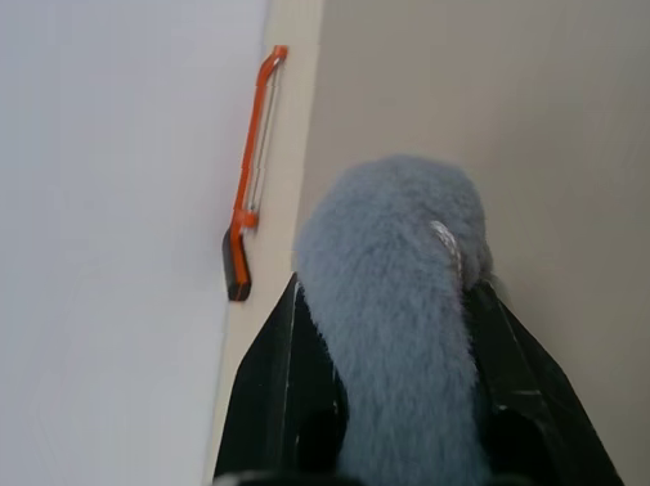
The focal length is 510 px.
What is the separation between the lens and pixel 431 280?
0.066 m

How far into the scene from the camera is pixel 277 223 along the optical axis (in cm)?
46.4

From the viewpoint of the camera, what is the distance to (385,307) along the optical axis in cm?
6.4

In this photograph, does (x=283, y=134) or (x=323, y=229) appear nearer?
(x=323, y=229)

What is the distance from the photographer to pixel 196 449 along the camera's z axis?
1.982 ft

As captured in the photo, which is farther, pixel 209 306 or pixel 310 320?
pixel 209 306

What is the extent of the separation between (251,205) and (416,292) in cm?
47.5

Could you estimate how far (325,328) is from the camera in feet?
0.217

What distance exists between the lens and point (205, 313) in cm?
60.1

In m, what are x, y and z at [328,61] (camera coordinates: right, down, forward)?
(0.003, -0.144, 0.398)

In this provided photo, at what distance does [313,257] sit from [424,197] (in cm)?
1.9

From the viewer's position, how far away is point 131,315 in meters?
0.576

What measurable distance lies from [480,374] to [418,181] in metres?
0.030

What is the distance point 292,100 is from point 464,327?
0.429 m

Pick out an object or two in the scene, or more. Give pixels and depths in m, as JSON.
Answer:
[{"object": "grey fluffy tuft", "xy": [400, 309], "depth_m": 0.064}]

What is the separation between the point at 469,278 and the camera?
7.5cm

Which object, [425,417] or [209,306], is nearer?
[425,417]

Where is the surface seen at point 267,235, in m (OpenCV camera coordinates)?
(-0.055, -0.007, 0.492)
